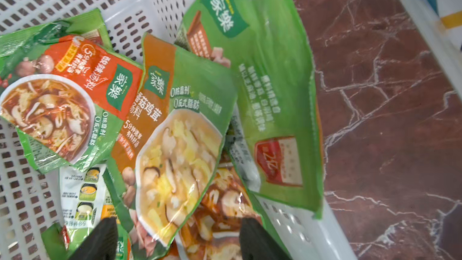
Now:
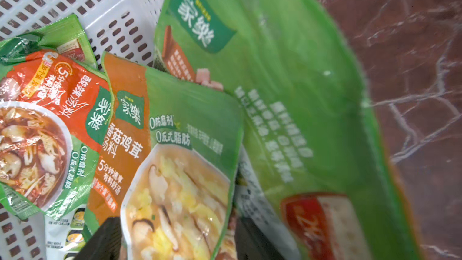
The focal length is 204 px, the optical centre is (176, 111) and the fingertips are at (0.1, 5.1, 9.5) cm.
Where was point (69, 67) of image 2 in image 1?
[93, 48]
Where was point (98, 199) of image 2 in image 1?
[120, 149]
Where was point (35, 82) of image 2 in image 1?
[66, 59]
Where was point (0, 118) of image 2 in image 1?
[37, 87]
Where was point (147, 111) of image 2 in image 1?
[170, 82]
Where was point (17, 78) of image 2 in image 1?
[52, 55]
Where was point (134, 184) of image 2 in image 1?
[150, 140]
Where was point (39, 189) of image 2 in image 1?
[68, 146]
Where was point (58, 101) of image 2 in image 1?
[83, 75]
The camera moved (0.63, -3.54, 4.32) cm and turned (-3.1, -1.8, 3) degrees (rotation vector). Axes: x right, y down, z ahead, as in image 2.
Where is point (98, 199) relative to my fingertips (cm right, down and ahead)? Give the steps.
Match in image 1: (120, 149)
Lens distortion: small
Without the rotation = (120, 149) rotated by (3.1, 1.8, -3) degrees = (129, 140)
Parallax in y = 140 - 199 = -59 px
Pixels from centre = 140 - 111 = 29 px
Depth = (focal length * move down - pixels from centre * move ahead) / parallax = (204 * (-3.54) - 29 * 4.32) / (-59) = (-722.16 - 125.28) / (-59) = -847.44 / (-59) = 14.4 cm
Right of the camera ~ -5.5 cm
Down from the camera ~ 5.7 cm
Offset = (right, down, depth) - fingertips = (-5.5, 5.7, 14.4) - (0.1, 5.1, 9.5) = (-5.6, 0.6, 4.9) cm
Between the fingers? no
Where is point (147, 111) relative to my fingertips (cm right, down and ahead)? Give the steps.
Match in image 1: (170, 82)
Lens distortion: small, but non-square pixels can throw off triangulation
Depth ~ 12.2 cm
Right of the camera = (x - centre x) * depth / focal length = (147 - 176) * 12.2 / 204 = -1.7 cm
Down from the camera = (y - centre y) * depth / focal length = (111 - 111) * 12.2 / 204 = 0.0 cm
Offset = (right, down, depth) - fingertips = (-1.7, 0.0, 12.2) - (0.1, 5.1, 9.5) = (-1.8, -5.1, 2.7) cm
Between the fingers? no
